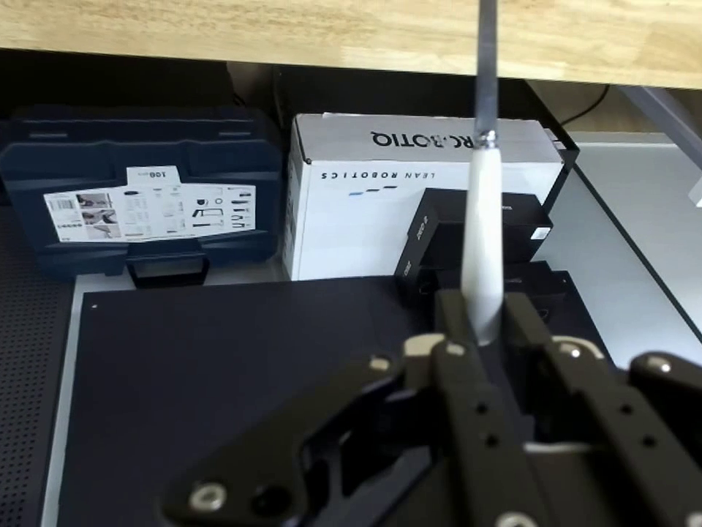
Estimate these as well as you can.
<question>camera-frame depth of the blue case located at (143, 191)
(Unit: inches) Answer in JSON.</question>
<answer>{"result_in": 32.0}</answer>
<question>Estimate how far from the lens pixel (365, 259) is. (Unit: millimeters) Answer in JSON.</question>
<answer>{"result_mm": 921}</answer>
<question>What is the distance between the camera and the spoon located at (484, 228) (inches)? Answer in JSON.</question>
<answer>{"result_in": 6.1}</answer>
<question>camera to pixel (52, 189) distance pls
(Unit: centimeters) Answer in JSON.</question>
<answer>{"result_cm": 77.5}</answer>
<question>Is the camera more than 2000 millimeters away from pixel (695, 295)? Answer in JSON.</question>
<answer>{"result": false}</answer>
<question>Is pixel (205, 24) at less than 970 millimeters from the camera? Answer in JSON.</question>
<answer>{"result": true}</answer>
